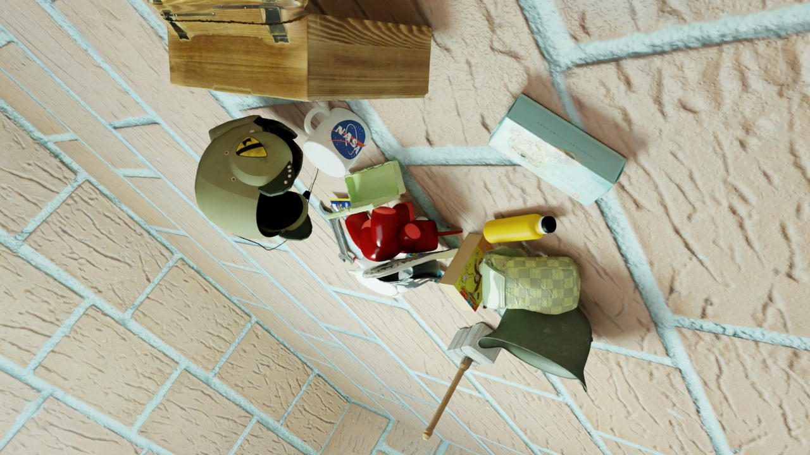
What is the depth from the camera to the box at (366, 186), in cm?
114.2
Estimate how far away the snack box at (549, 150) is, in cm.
80.0
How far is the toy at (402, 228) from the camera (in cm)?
118.0
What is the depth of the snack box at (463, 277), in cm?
115.4
